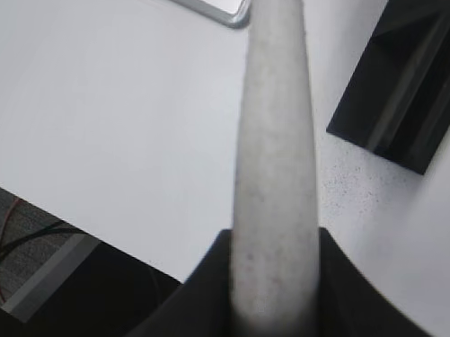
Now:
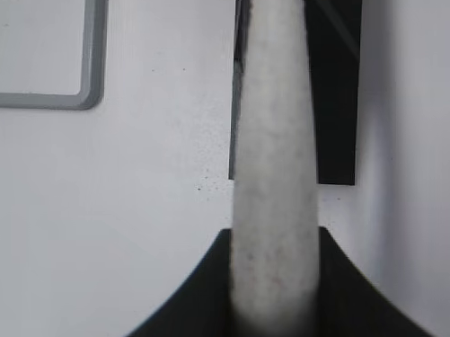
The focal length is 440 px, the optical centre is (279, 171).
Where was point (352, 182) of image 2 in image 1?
[423, 172]
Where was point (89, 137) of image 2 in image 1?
[226, 50]
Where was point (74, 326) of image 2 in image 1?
[161, 193]
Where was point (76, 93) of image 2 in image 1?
[231, 10]
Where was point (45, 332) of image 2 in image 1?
[137, 189]
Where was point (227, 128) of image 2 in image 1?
[341, 89]
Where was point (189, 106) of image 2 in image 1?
[317, 58]
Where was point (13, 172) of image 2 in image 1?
[155, 55]
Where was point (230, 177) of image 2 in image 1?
[327, 129]
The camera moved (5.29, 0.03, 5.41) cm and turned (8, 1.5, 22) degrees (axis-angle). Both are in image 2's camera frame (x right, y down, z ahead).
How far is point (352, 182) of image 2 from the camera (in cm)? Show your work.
Same point in image 1: (423, 172)
Lens distortion: small
Corrected for the turn = (423, 172) rotated by (-8, -1.5, -22) degrees = (412, 180)
Parallax in x = 412 − 352 = 60 px
Pixels from centre = 412 − 279 = 133 px
Depth = (focal length × move right − pixels from centre × move ahead) / parallax = (440 × 5.29 − 133 × 5.41) / 60 = (2327.6 − 719.53) / 60 = 1608.07 / 60 = 26.8 cm
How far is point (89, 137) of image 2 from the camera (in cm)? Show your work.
Same point in image 1: (226, 50)
Lens distortion: small
Corrected for the turn = (226, 50) rotated by (-8, -1.5, -22) degrees = (187, 142)
Parallax in x = 187 − 89 = 98 px
Pixels from centre = 187 − 279 = -92 px
Depth = (focal length × move right − pixels from centre × move ahead) / parallax = (440 × 5.29 − (-92) × 5.41) / 98 = (2327.6 − (-497.72)) / 98 = 2825.32 / 98 = 28.8 cm
